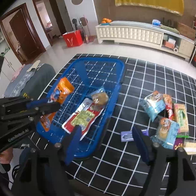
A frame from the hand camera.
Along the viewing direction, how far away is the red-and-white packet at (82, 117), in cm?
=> Roughly 28.6 cm.
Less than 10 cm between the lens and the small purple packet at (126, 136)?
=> No
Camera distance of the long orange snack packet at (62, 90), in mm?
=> It's roughly 143 mm from the lens.
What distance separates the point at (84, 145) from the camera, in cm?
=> The point at (84, 145) sits about 24.5 cm away.
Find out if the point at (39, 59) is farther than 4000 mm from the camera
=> No
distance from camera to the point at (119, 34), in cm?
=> The camera is 120.6 cm from the point at (119, 34).
